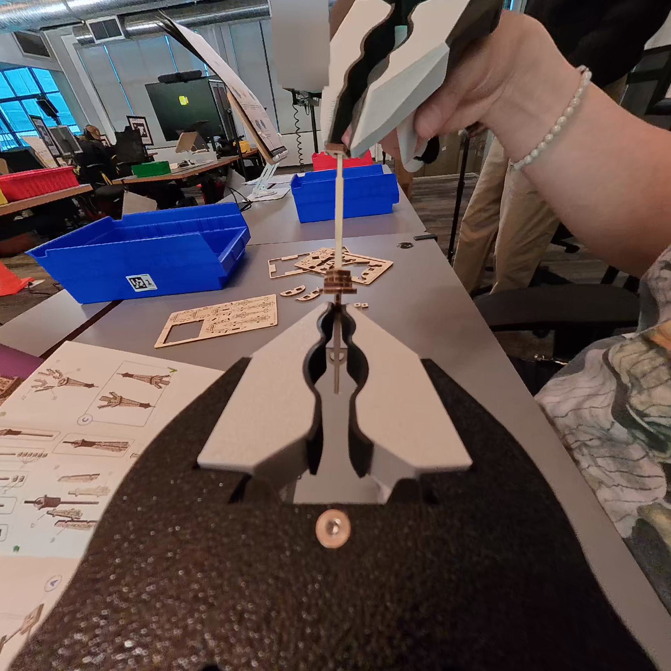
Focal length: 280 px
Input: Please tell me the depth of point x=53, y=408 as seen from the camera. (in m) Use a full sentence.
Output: Point x=53, y=408 has a depth from the camera of 0.235 m.
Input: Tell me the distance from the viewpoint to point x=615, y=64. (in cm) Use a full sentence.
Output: The distance from the camera to point x=615, y=64 is 72.8 cm.
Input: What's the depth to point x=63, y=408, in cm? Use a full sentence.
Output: Along the camera's viewing axis, point x=63, y=408 is 23.8 cm out.
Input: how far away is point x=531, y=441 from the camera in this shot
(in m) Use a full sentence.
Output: In this image, the depth of point x=531, y=441 is roughly 0.224 m.
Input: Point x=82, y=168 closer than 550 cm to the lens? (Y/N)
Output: Y.
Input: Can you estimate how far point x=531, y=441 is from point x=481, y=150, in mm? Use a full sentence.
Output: The estimated distance from point x=531, y=441 to point x=481, y=150 is 5438 mm.
